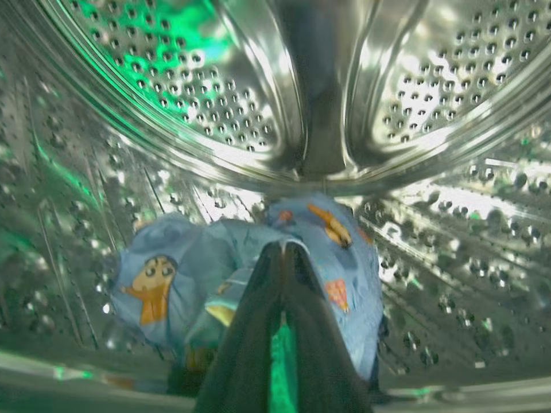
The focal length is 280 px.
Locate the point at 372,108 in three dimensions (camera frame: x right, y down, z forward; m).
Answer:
(0.101, -0.104, 0.290)

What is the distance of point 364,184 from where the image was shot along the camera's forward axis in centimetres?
34.9

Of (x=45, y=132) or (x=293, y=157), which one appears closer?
(x=45, y=132)

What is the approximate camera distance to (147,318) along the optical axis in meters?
0.222

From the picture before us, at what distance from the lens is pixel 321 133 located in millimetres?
318

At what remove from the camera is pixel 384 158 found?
12.98 inches

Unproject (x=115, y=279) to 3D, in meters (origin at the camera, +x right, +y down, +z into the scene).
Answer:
(-0.136, 0.062, 0.245)

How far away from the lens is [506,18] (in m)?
0.219

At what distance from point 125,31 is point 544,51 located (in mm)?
383

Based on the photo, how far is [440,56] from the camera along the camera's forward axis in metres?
0.252

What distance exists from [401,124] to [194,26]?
0.766ft

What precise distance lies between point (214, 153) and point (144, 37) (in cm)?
13.7

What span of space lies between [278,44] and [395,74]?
117 mm

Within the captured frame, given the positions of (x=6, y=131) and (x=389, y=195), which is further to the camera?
(x=389, y=195)

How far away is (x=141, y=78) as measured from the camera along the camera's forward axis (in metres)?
0.295

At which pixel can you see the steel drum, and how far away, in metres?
(200, 104), 0.313 metres

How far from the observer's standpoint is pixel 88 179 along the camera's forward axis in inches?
10.59
